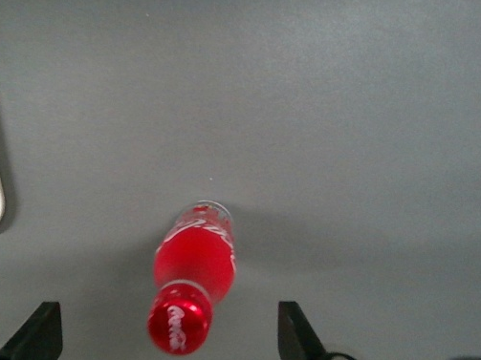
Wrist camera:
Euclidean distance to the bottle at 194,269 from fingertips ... 30 millimetres
